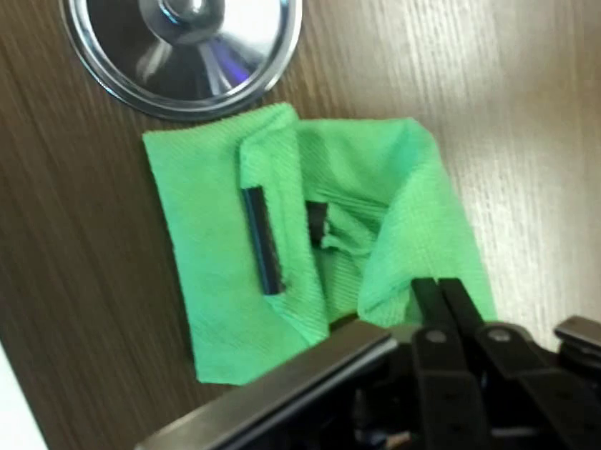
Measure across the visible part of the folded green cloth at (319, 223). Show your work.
Physical size ≈ 10.0 cm
Endpoints: (293, 107), (341, 318)
Size in the image = √((341 − 293)² + (318 − 107)²) = 216 px
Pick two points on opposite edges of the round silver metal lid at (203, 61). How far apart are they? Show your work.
Physical size ≈ 8.9 cm
Endpoints: (81, 61), (289, 61)
Size in the image = 289 − 81 = 208 px
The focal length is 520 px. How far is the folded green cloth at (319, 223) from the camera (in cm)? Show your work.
Depth = focal length × physical size ÷ size in the image = 520 × 10.0 ÷ 216 = 24.1 cm
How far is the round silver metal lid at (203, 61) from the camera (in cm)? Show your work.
Depth = focal length × physical size ÷ size in the image = 520 × 8.9 ÷ 208 = 22.2 cm
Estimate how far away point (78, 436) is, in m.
0.268
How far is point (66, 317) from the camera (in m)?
0.253
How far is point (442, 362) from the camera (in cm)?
11.9
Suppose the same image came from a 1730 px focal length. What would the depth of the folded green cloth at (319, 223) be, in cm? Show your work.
Depth = focal length × physical size ÷ size in the image = 1730 × 10.0 ÷ 216 = 80.1 cm
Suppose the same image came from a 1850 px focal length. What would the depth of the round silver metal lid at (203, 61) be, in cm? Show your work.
Depth = focal length × physical size ÷ size in the image = 1850 × 8.9 ÷ 208 = 79.2 cm
